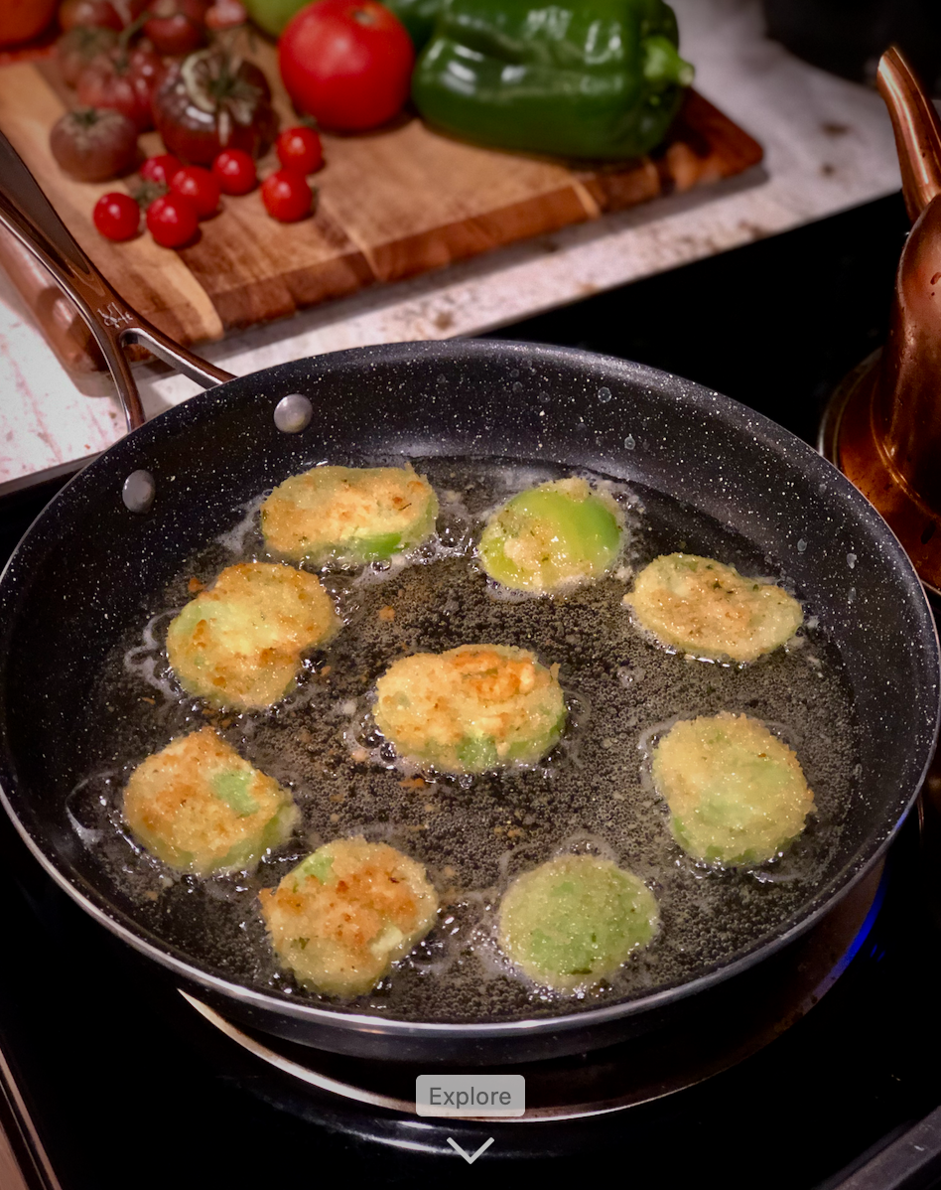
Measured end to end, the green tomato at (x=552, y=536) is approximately 0.052 meters.
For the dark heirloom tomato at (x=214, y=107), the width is 0.053 meters.
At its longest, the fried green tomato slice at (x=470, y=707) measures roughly 0.061 meters.
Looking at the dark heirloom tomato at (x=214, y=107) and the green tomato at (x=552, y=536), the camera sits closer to the green tomato.
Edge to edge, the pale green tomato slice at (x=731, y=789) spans 0.052 meters.
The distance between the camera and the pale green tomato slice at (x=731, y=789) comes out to 0.549 meters.
